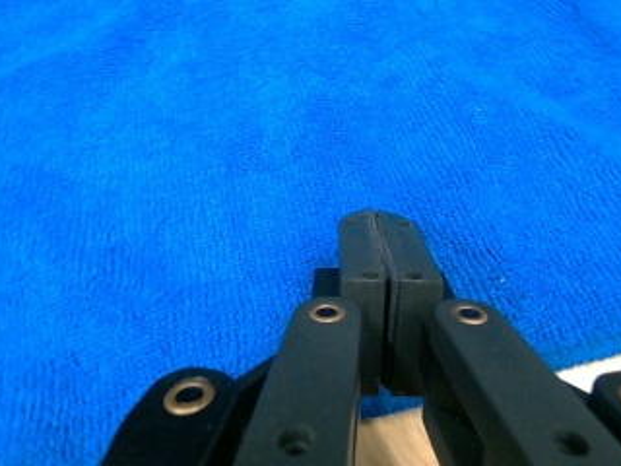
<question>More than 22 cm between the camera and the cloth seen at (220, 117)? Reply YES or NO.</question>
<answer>NO</answer>
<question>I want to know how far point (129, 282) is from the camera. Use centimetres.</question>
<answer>13.1</answer>
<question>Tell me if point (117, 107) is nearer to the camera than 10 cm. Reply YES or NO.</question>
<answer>NO</answer>
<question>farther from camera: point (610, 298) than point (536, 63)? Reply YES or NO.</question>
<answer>NO</answer>
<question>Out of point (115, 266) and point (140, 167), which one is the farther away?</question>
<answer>point (140, 167)</answer>
